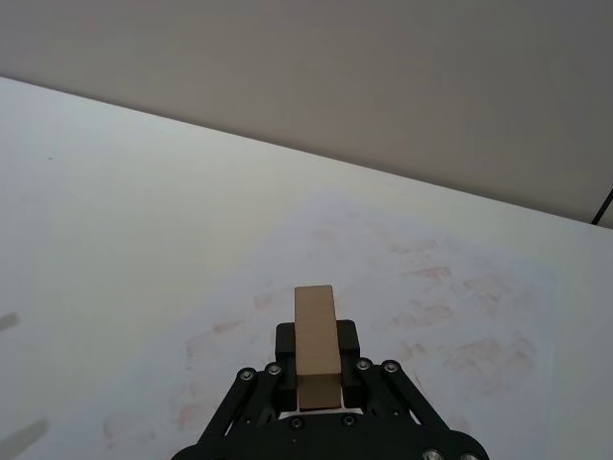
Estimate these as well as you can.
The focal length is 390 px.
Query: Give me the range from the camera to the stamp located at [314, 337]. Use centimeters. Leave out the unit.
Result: 15.4
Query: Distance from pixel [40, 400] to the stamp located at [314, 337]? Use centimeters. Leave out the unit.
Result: 16.5
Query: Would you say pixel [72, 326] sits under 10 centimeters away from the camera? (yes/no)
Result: No
